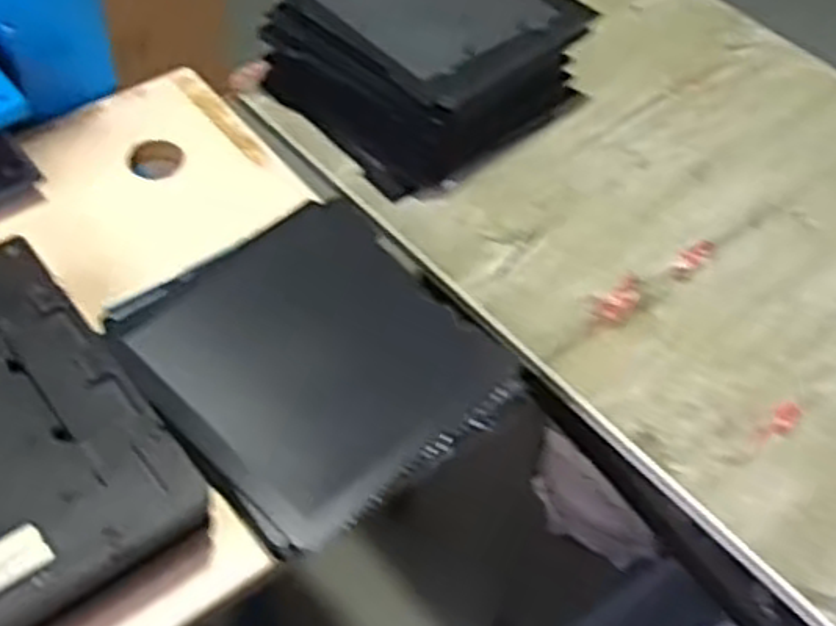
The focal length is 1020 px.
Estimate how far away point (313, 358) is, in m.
0.75
